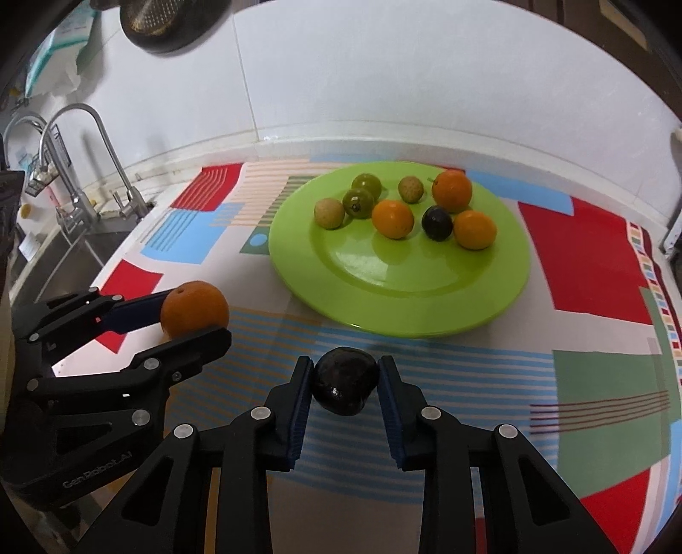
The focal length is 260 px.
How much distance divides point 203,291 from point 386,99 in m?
0.280

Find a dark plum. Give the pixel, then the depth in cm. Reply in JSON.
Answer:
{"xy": [437, 222], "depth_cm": 19.5}

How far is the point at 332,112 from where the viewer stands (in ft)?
0.877

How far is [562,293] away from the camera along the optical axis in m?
0.169

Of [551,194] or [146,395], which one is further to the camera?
[551,194]

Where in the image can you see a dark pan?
[162, 21]

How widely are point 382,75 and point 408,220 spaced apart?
18.8 centimetres

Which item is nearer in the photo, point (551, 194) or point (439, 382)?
point (439, 382)

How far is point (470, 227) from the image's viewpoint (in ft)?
0.602

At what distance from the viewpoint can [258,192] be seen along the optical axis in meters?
0.293

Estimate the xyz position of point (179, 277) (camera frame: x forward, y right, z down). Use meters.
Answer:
(0.216, -0.158, -0.015)

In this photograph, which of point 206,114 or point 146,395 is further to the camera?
point 206,114

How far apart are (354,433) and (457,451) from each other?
8.2cm

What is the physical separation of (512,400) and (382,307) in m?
0.103

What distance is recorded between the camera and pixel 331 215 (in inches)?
8.37

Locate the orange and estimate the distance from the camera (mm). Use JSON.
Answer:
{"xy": [194, 307], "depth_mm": 113}

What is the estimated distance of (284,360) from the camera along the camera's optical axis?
15.9 cm

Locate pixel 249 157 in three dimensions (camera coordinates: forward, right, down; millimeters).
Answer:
(319, -136, -193)

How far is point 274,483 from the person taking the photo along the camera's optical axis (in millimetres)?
112

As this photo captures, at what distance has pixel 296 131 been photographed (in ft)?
0.968
